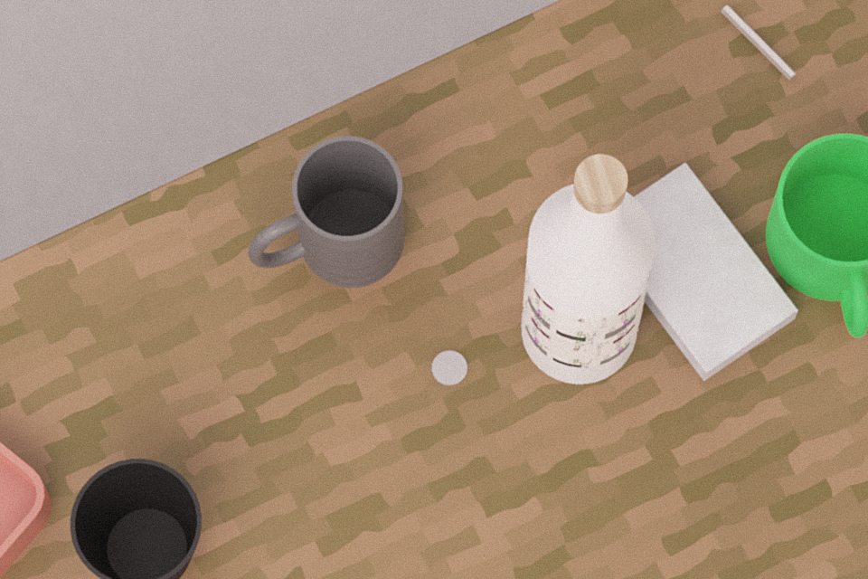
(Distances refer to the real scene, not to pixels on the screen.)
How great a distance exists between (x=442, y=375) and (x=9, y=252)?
95.1cm

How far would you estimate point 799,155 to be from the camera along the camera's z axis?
6.505ft

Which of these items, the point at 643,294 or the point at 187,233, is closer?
the point at 643,294

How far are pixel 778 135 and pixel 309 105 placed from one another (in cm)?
92.1

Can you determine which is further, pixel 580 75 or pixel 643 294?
pixel 580 75

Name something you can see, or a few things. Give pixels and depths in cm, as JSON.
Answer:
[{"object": "coin", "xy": [449, 367], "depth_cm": 201.9}, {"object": "cup", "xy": [136, 521], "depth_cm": 198.8}]

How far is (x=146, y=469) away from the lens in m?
1.932

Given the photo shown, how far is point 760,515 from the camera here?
6.534 ft

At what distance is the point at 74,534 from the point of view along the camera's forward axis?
6.267ft

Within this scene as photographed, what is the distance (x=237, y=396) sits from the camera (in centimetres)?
201.6

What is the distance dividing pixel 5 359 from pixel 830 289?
541 millimetres

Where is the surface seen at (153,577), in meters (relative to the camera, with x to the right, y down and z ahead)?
(-0.180, 0.185, 1.977)

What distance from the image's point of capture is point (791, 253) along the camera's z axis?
1.988 metres

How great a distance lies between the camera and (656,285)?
2014 mm

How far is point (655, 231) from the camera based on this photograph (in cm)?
202.5

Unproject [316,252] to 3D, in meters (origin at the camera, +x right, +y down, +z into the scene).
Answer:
(-0.076, -0.024, 1.988)

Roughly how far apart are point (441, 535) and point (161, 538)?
0.592 feet
